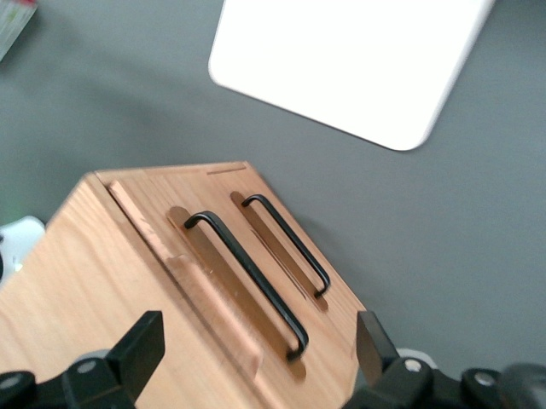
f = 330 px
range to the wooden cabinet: 0.300 metres
